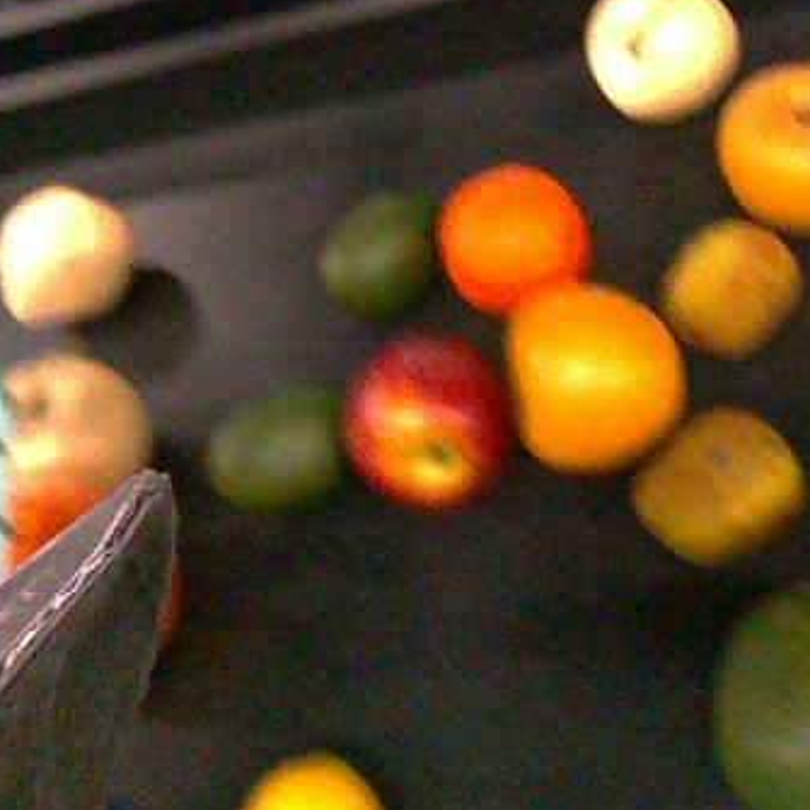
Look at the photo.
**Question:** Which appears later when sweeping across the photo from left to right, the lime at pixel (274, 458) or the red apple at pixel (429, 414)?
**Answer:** the red apple

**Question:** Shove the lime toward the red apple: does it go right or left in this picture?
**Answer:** right

